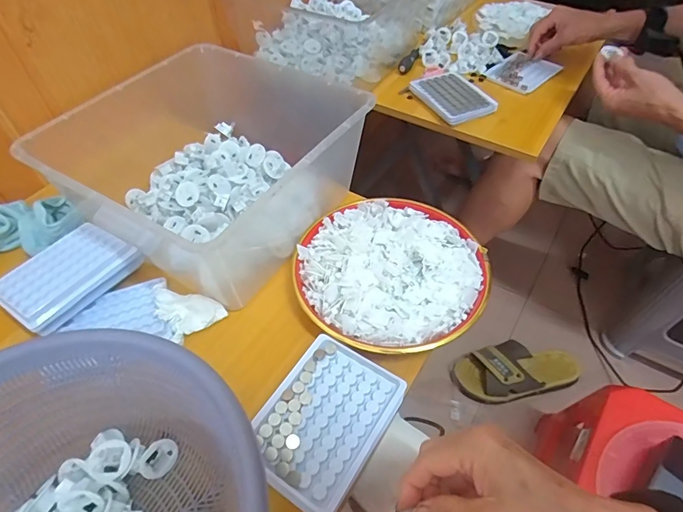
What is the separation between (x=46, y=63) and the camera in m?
0.57

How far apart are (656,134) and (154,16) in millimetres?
865

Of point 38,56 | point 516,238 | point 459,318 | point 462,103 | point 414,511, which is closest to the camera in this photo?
point 414,511

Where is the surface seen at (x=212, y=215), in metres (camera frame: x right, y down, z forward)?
(-0.158, -0.049, 0.527)

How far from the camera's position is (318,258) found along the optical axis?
1.614 ft

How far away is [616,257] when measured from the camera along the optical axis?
3.583ft

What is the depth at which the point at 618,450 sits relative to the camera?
0.58m

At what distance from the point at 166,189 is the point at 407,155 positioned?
36.66 inches

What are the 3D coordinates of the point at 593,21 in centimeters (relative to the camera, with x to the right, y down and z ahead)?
(46.5, -43.3, 79.6)

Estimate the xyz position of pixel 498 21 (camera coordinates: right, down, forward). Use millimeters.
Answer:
(332, -494, 910)

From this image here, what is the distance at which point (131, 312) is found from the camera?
471 mm

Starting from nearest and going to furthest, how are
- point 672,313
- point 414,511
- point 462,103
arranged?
point 414,511 < point 462,103 < point 672,313

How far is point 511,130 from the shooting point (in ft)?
2.32

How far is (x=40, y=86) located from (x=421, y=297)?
1.859 ft

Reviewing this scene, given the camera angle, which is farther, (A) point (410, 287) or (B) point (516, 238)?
(B) point (516, 238)

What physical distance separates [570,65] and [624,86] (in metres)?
0.19

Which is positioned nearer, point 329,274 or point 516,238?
point 329,274

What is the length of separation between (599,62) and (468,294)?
47.8 cm

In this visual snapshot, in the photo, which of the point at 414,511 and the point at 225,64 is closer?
the point at 414,511

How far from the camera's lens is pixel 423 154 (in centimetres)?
135.0

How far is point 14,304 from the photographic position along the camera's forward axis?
1.445ft

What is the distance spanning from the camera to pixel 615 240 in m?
1.10

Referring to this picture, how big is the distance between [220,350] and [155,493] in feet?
0.48
